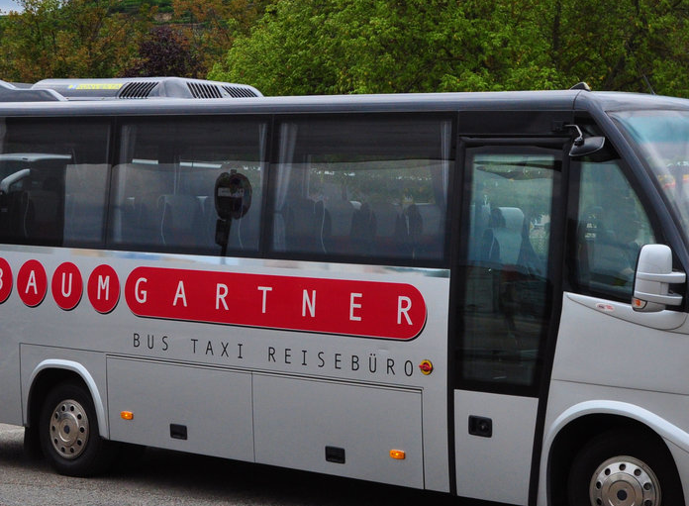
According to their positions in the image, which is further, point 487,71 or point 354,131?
point 487,71

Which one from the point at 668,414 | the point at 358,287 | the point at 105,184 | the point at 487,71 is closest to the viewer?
the point at 668,414

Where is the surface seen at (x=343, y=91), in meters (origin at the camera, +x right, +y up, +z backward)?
(-0.05, 5.15, -41.41)

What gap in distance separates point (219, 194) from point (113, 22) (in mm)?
65821

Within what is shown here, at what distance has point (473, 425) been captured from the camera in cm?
815

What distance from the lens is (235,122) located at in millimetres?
9607

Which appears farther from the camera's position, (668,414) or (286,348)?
(286,348)

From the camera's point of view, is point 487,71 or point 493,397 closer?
point 493,397

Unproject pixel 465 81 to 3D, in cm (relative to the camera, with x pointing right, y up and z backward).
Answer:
(322, 455, -3441)

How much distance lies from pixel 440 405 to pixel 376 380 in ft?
1.70

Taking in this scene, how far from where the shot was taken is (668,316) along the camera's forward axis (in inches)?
289

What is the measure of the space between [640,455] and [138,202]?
442cm

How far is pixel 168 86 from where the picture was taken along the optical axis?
35.1 feet

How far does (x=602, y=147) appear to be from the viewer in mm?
7740

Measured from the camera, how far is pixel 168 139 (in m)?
10.00

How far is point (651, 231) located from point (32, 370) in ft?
18.0

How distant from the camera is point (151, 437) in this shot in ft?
32.7

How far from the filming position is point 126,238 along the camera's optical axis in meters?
10.1

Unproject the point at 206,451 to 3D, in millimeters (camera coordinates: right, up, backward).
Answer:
(-1011, -1448, -9666)

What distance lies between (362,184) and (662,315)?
2.35 meters

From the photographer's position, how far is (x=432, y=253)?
8.39 metres

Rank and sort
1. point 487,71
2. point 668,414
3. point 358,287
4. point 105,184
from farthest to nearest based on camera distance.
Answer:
point 487,71, point 105,184, point 358,287, point 668,414

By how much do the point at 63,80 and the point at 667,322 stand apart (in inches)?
273
